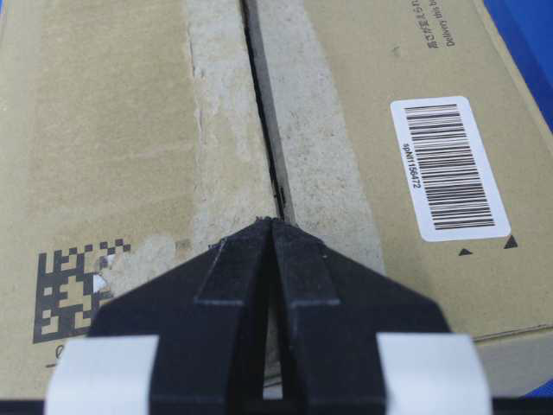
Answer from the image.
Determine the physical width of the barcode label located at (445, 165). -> 2.7 centimetres
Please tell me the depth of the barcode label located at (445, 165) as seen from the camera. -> 18.3 centimetres
